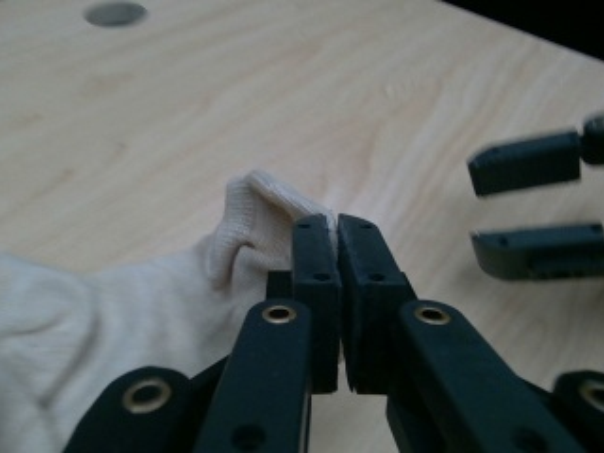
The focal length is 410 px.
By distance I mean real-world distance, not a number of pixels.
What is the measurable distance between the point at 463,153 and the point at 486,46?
0.156 metres

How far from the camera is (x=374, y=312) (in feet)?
0.252

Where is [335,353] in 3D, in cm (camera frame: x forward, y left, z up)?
(8.0, -0.6, -2.5)

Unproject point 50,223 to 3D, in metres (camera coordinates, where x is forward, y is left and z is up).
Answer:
(0.203, 0.128, 0.001)

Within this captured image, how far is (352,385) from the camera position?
0.082m

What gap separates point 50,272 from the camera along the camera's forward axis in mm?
176

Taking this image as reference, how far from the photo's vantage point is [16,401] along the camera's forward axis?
0.440ft

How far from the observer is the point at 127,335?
0.542 feet

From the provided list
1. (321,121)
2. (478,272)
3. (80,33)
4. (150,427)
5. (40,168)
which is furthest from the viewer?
(80,33)

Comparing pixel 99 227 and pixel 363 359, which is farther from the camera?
pixel 99 227

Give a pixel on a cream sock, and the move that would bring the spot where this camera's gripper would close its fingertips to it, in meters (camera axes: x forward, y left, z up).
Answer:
(33, 312), offset (0.049, 0.116, -0.027)

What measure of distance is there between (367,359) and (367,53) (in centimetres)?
30.6

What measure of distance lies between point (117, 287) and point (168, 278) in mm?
22

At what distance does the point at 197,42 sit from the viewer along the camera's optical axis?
0.328 meters

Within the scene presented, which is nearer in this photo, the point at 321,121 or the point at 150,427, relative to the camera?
the point at 150,427

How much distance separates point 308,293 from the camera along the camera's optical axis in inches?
3.07

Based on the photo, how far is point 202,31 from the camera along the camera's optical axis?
13.43 inches
